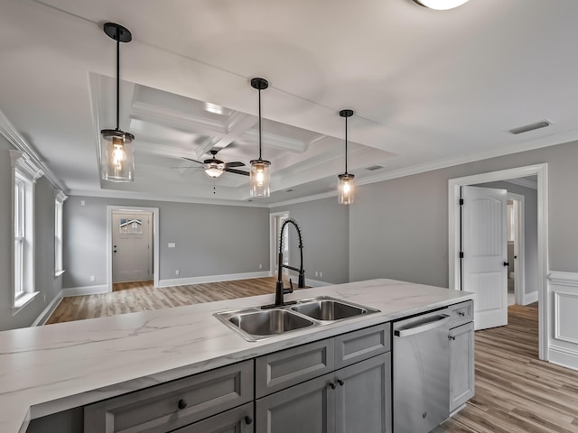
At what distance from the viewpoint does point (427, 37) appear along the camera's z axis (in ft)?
5.12

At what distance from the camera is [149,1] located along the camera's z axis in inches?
51.3

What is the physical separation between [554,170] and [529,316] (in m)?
2.91

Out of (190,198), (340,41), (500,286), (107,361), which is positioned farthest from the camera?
(190,198)

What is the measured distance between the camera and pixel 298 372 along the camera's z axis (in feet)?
4.42

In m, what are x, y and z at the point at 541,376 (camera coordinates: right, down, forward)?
(2.46, 1.56, 2.77)

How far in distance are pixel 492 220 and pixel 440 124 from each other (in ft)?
7.44

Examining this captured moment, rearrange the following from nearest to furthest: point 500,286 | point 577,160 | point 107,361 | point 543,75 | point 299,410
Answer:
1. point 107,361
2. point 299,410
3. point 543,75
4. point 577,160
5. point 500,286

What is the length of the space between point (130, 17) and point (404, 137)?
2761 mm

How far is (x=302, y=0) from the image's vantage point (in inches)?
51.7

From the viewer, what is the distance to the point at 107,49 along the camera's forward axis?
1.64 m

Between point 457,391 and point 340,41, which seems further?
point 457,391

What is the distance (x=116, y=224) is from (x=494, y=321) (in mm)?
9187

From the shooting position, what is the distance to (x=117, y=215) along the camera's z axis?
8352mm

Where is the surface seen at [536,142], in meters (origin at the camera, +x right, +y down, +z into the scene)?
(2.78, -0.84, 3.19)

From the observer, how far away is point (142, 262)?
8539 mm

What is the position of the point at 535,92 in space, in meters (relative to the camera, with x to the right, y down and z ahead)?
(1.89, -0.95, 2.18)

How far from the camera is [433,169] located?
4.26 metres

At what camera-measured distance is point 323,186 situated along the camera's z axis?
6.03 meters

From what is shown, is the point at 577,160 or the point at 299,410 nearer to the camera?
the point at 299,410

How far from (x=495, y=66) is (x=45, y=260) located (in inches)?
241

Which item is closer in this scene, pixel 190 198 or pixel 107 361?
pixel 107 361

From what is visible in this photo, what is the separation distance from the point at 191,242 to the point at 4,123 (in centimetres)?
539
